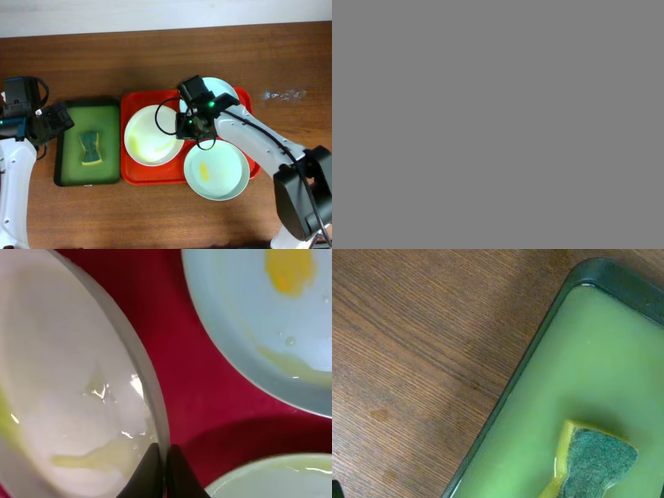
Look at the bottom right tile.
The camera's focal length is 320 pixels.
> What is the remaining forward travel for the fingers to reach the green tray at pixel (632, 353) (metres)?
About 0.175 m.
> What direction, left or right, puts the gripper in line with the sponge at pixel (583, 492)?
Right.
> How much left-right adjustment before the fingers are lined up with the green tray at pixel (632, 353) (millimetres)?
Right by 105 mm.
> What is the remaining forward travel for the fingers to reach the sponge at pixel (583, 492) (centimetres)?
About 10.7 cm.
